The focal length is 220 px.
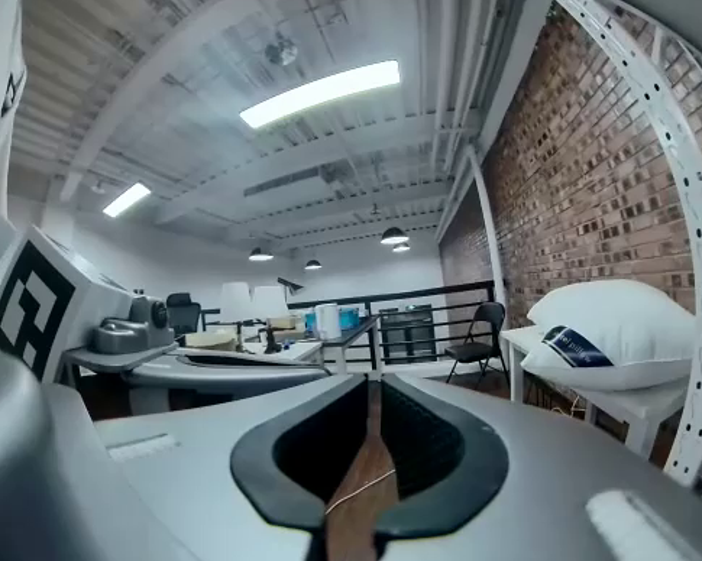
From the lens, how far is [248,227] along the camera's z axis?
4.79 meters

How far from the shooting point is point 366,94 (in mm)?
1802

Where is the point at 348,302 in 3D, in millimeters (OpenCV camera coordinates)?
(-36, 266, 2580)

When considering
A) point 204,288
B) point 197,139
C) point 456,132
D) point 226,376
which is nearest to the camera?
point 226,376

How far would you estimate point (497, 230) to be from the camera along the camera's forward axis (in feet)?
6.99

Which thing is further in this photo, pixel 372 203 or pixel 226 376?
pixel 372 203

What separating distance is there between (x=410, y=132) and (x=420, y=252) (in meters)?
3.12

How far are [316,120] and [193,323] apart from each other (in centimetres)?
284.8

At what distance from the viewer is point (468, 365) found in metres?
2.13

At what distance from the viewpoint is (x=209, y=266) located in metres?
4.62

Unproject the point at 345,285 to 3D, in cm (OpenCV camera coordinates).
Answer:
(-14.2, 12.3, 523.9)

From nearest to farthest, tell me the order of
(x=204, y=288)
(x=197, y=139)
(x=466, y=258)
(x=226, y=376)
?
1. (x=226, y=376)
2. (x=197, y=139)
3. (x=466, y=258)
4. (x=204, y=288)

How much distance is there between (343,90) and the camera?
118.3 centimetres

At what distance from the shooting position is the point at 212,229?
4.73m

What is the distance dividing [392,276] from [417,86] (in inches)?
153.40

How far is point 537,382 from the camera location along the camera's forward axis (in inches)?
56.24

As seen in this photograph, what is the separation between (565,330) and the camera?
0.31 m

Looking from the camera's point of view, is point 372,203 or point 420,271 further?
point 420,271

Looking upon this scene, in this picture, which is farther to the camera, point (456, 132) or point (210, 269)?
point (210, 269)

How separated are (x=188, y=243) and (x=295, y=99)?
454.3 centimetres

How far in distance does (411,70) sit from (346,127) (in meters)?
1.07

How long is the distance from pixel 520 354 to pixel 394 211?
447.2cm

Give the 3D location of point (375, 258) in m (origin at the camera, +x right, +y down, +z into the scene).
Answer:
(0.581, -0.533, 5.118)
